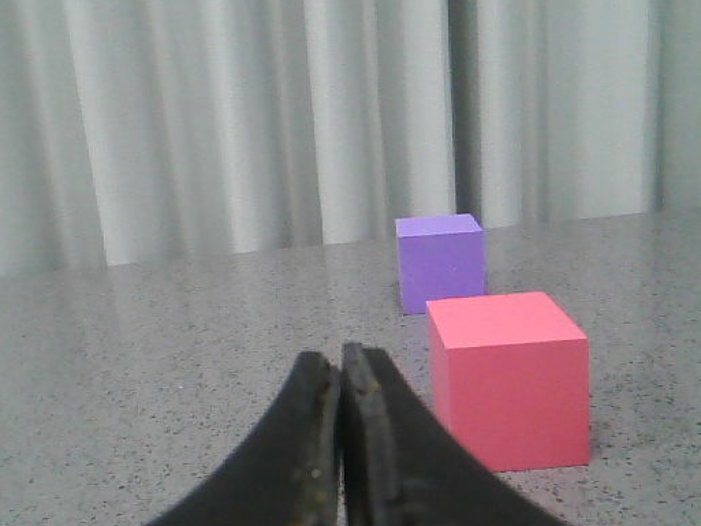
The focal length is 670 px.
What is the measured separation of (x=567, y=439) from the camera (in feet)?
0.980

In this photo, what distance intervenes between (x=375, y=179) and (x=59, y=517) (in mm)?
500

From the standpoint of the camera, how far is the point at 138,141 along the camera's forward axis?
693mm

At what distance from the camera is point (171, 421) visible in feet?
1.214

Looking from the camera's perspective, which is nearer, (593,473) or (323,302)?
(593,473)

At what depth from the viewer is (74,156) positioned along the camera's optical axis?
0.697 metres

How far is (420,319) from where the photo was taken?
19.03 inches

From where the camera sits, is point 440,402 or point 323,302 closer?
point 440,402

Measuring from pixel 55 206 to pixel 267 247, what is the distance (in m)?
0.231

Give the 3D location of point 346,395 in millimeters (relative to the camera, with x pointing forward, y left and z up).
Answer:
(113, 1, -22)

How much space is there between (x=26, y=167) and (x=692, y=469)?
2.152ft

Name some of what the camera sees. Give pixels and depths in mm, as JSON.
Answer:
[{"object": "red-pink cube", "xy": [509, 375], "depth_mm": 289}]

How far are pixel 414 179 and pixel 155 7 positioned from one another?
12.61 inches

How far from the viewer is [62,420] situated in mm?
383

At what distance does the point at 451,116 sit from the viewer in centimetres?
70.1

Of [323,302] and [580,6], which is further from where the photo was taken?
[580,6]

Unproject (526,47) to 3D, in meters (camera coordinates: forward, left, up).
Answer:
(0.699, -0.184, 0.225)

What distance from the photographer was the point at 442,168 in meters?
0.707
